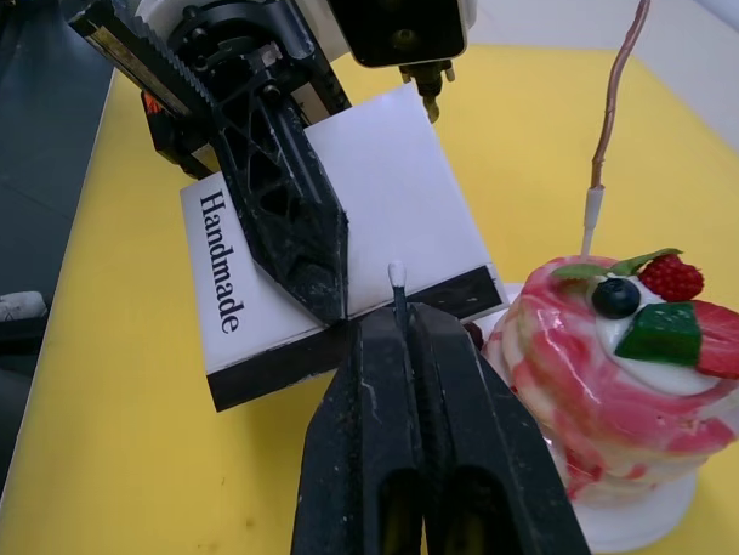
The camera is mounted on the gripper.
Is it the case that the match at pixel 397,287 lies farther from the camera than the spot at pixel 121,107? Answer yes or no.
No.

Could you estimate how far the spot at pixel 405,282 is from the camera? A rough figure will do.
11 centimeters.

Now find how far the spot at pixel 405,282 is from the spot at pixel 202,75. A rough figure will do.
9 centimeters.

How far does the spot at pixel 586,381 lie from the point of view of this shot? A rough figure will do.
15 centimeters.

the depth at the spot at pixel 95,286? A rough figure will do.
22 centimeters.

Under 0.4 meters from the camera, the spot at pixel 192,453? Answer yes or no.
Yes.

